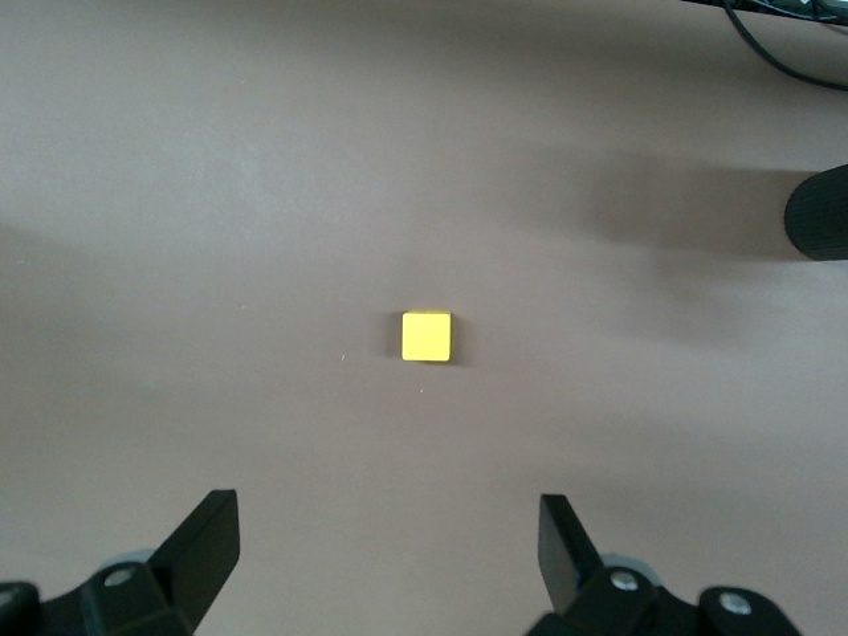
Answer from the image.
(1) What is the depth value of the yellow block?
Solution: 0.534 metres
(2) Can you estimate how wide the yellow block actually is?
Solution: 0.049 metres
